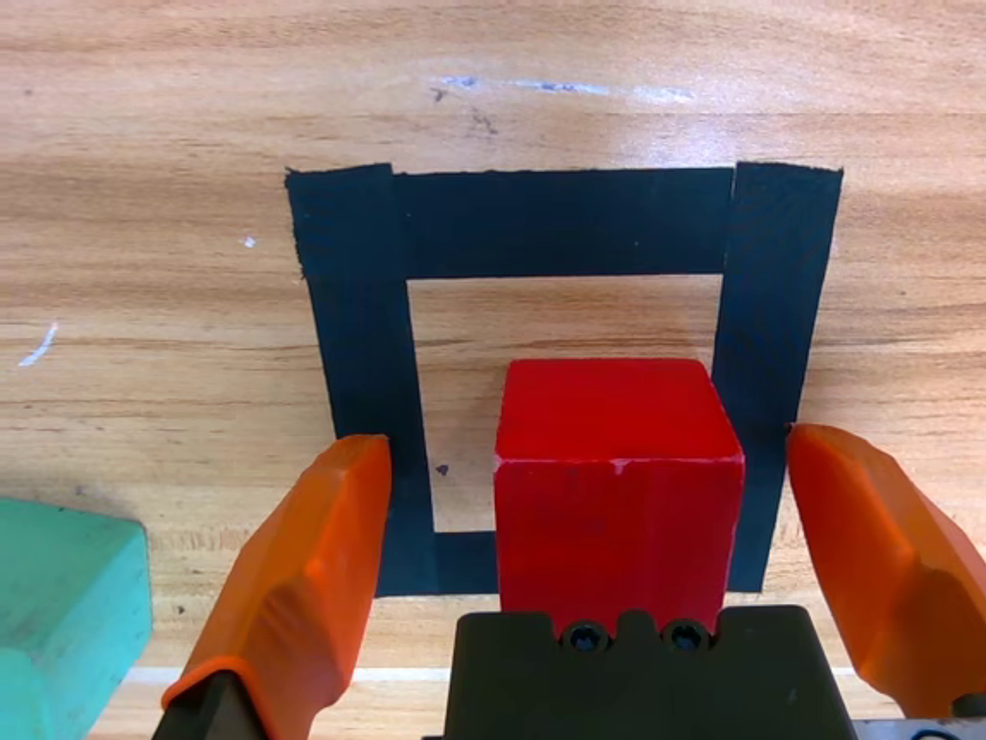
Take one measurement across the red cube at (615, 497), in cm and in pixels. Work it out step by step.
Real span ≈ 3.9 cm
Endpoints: (495, 497), (741, 497)
Span in pixels = 741 - 495 = 246 px
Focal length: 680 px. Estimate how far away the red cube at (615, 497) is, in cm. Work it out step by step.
Depth = focal length * real span / span in pixels = 680 * 3.9 / 246 = 10.8 cm
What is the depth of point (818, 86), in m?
0.12
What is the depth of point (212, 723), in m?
0.07
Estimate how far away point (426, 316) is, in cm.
13.7
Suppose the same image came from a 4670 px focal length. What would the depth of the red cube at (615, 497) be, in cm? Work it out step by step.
Depth = focal length * real span / span in pixels = 4670 * 3.9 / 246 = 74.0 cm
